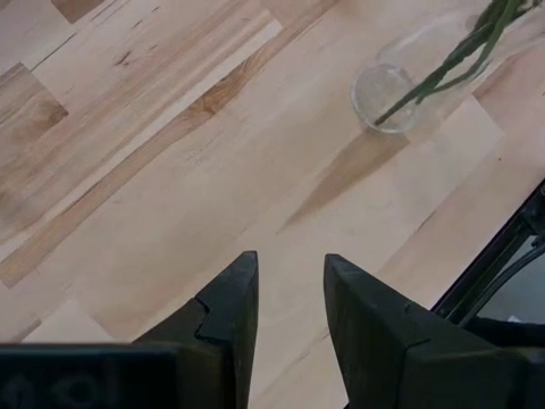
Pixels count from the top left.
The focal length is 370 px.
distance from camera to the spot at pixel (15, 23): 22.7 centimetres
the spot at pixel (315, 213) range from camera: 26.5 centimetres
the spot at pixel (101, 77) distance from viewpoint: 23.7 centimetres
